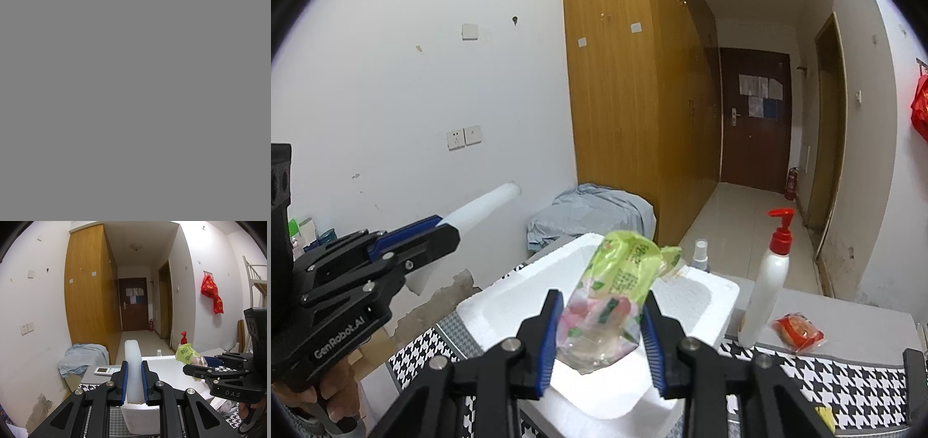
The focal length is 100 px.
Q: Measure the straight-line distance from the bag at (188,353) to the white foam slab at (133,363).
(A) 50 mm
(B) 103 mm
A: B
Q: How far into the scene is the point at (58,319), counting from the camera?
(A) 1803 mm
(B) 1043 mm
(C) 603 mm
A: B
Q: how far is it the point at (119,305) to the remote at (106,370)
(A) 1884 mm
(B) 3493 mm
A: B
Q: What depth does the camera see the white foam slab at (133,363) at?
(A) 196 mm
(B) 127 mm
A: B
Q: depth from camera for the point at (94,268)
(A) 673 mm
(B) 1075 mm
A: B
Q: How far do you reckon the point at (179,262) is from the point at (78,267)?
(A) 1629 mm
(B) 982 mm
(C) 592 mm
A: A
